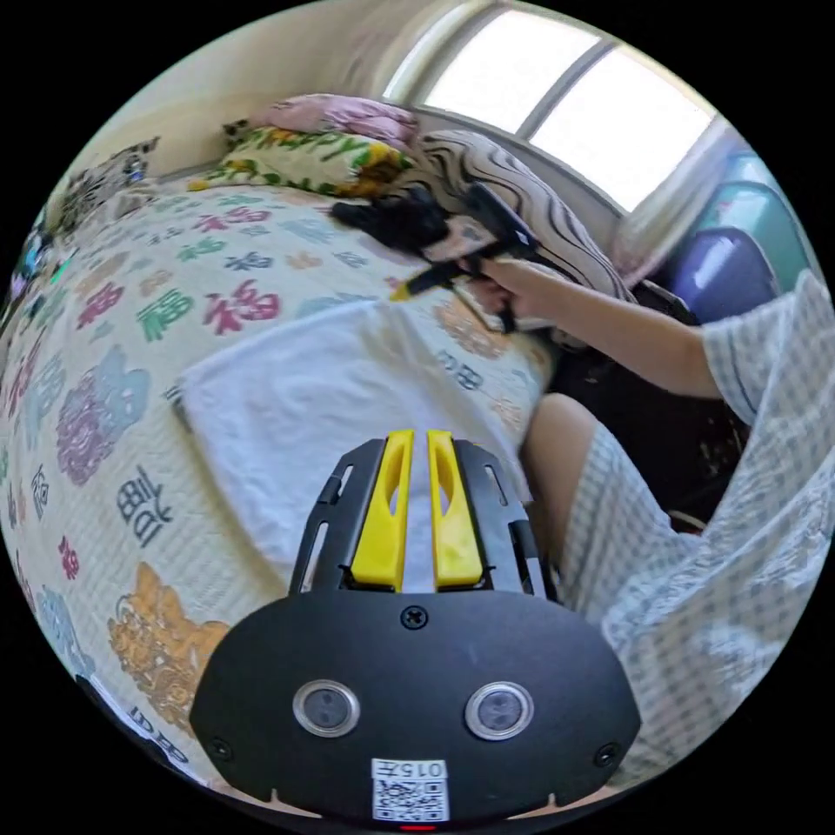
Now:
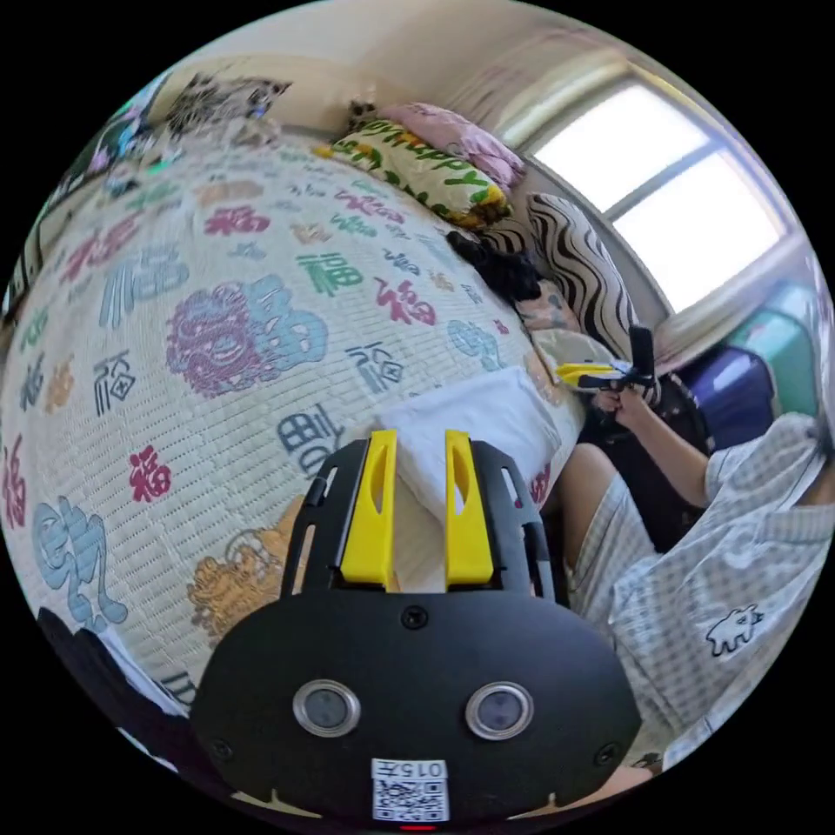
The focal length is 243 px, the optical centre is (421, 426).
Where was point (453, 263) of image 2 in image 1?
[329, 235]
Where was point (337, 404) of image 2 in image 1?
[154, 460]
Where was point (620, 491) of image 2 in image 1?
[608, 451]
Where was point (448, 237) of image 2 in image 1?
[330, 211]
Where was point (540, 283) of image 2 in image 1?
[448, 221]
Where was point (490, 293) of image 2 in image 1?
[384, 251]
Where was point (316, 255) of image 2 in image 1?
[153, 302]
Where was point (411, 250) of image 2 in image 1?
[268, 242]
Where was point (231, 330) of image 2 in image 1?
[86, 417]
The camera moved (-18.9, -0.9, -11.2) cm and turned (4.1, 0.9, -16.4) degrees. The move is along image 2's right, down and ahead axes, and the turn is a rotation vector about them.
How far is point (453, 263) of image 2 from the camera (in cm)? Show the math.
In image 1: (329, 235)
Lens distortion: too large to triangulate
Depth by eye ≈ 61.1 cm
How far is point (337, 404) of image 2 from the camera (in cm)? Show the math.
In image 1: (154, 460)
Lens distortion: too large to triangulate
Depth by eye ≈ 26.6 cm
